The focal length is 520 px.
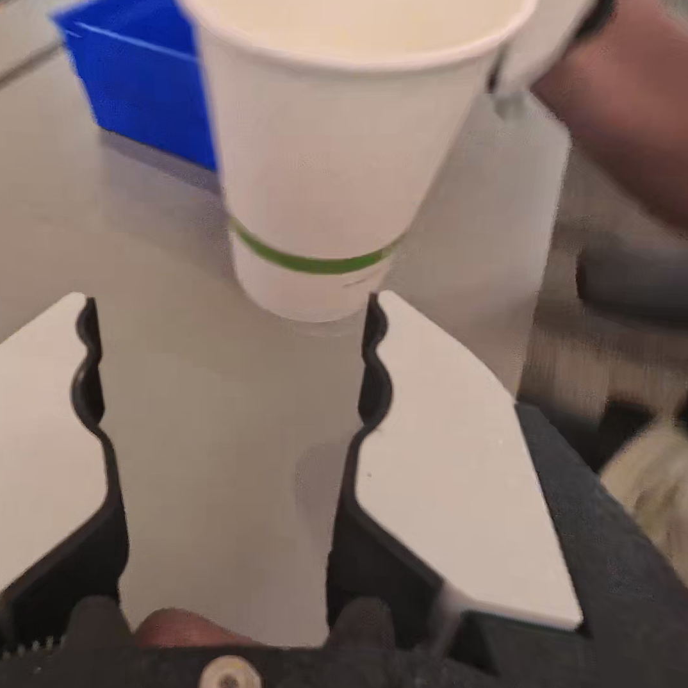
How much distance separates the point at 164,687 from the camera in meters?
0.047

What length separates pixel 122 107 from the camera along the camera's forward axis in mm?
434

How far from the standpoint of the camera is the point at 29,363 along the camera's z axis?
87 millimetres

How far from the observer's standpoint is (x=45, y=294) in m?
0.337

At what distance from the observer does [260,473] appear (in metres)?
0.285

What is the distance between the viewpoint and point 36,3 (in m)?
0.648

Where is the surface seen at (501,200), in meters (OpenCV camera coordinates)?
(0.122, -0.123, 0.477)

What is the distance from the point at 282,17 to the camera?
0.527ft

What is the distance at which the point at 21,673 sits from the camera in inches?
1.77

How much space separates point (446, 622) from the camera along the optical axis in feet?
0.221
